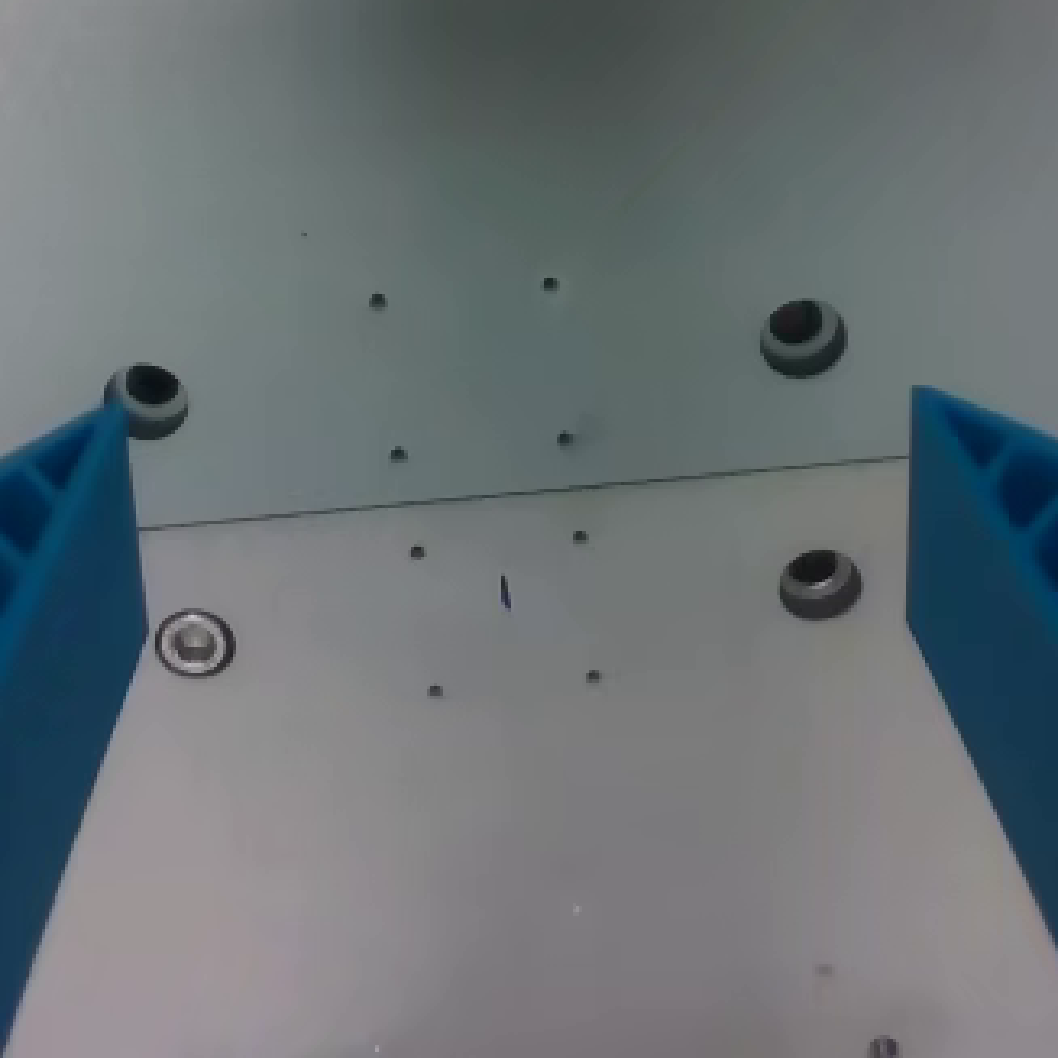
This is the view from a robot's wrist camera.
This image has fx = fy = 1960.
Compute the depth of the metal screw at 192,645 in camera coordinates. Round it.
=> approximately 44 cm
